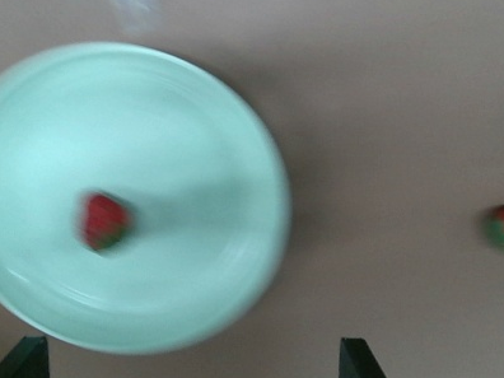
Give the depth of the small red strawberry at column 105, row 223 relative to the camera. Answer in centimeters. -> 29.9 cm
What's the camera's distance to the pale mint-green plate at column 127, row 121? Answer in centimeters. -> 29.8 cm
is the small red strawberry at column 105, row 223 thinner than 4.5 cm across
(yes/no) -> Yes
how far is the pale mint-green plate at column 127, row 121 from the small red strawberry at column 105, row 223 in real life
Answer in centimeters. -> 6.3 cm
